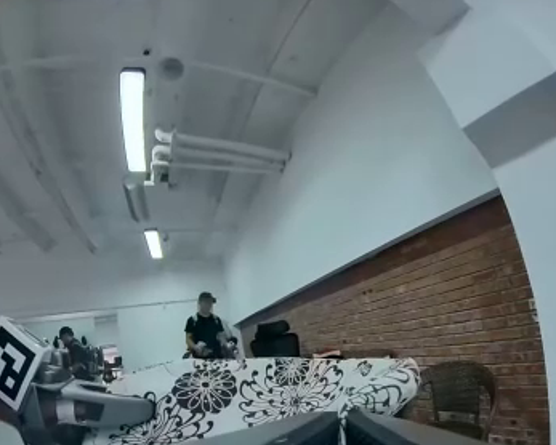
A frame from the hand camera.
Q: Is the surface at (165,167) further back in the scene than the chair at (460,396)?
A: yes
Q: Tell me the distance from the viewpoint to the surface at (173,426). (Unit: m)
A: ~0.217 metres
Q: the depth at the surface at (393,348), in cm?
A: ~134.2 centimetres
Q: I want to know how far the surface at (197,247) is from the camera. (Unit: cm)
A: ~536.6 centimetres
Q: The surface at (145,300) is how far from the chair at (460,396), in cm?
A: ~568.4 centimetres
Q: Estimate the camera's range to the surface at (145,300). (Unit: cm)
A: ~493.5 centimetres
